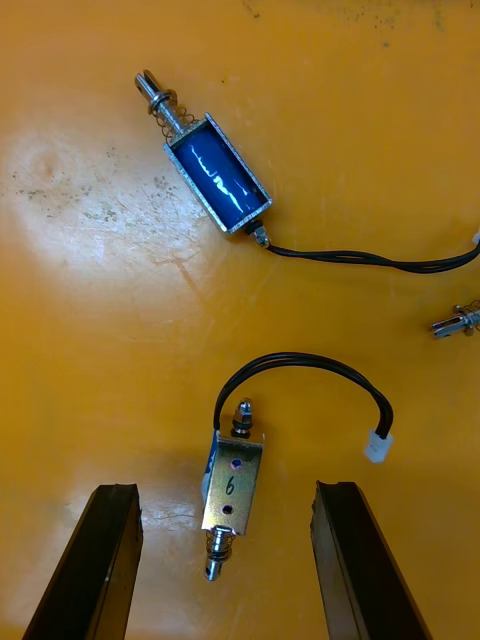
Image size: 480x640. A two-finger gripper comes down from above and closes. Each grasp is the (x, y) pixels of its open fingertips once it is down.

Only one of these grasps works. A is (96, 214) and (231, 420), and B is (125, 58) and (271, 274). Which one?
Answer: B

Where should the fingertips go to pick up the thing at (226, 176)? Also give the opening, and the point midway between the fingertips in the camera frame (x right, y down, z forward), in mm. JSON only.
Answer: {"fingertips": [[154, 203], [260, 121]], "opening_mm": 39, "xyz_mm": [-7, -43, 114]}

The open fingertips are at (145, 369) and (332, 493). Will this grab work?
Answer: Yes

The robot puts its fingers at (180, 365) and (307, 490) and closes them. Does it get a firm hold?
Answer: Yes

